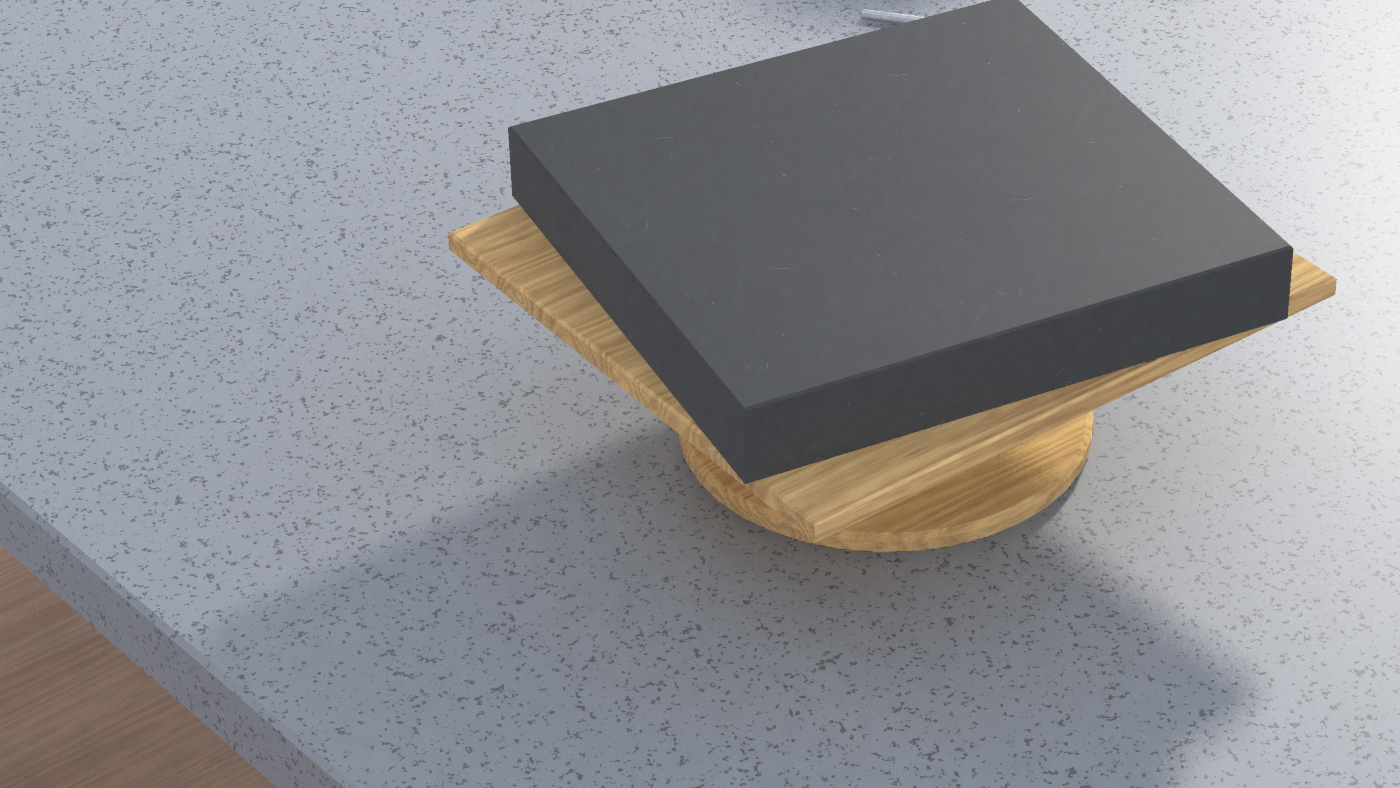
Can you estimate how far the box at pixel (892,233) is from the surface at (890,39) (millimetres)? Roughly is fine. 119
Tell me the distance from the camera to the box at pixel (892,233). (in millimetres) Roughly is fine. 1145
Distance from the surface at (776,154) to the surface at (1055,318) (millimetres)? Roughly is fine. 125
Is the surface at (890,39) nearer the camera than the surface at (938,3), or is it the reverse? surface at (890,39)
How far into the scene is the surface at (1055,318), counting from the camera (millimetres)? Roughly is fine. 1107
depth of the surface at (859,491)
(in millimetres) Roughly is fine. 1084
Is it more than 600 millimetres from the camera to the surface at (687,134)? Yep.
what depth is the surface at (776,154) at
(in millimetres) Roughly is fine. 1184
